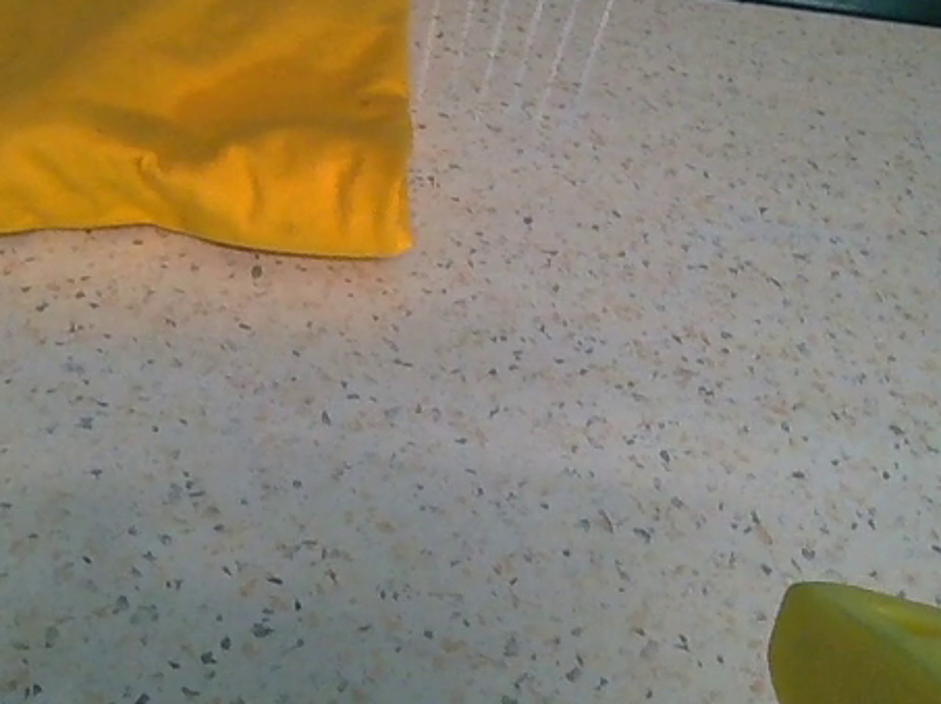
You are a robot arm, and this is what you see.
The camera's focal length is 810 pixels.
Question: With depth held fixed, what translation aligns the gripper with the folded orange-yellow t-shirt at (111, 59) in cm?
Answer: 7.9 centimetres left, 3.5 centimetres up

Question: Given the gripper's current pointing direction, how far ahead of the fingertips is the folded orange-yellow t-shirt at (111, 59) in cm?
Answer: about 18.2 centimetres

